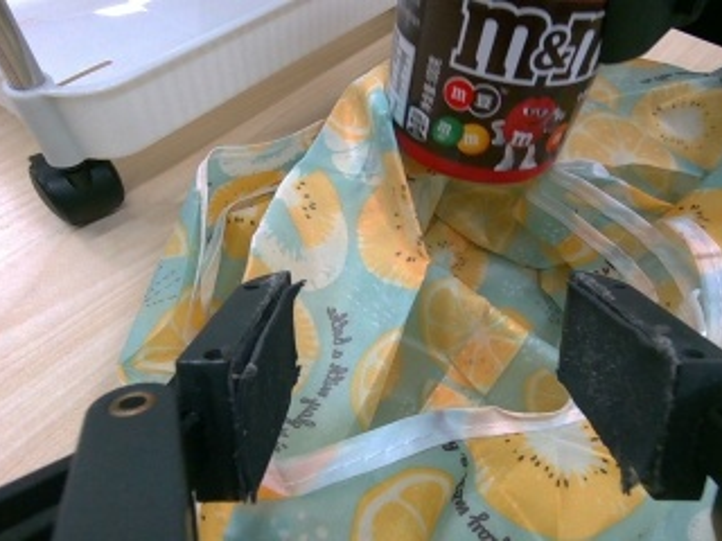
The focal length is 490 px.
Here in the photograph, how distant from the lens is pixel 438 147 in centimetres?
16.5

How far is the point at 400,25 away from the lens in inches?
6.10

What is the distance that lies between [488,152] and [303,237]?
6.7 centimetres

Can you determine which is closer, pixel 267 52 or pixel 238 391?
pixel 238 391

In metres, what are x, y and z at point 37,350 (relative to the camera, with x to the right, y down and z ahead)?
(-0.131, 0.033, 0.206)

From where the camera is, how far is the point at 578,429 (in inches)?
5.73

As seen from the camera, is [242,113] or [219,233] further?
[242,113]

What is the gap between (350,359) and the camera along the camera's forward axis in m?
0.145

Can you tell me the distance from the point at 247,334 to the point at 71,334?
169mm

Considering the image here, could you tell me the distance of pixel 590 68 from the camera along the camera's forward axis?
141 mm

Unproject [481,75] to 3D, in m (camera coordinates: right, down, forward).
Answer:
(0.036, -0.058, 0.142)

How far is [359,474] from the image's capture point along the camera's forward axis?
139mm

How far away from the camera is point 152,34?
11.52 inches

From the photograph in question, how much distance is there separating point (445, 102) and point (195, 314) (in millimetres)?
117

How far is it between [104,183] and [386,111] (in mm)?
143

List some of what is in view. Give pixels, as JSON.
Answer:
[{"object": "bag", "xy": [477, 339]}]

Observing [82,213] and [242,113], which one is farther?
[242,113]

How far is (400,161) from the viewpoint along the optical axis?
0.170 meters
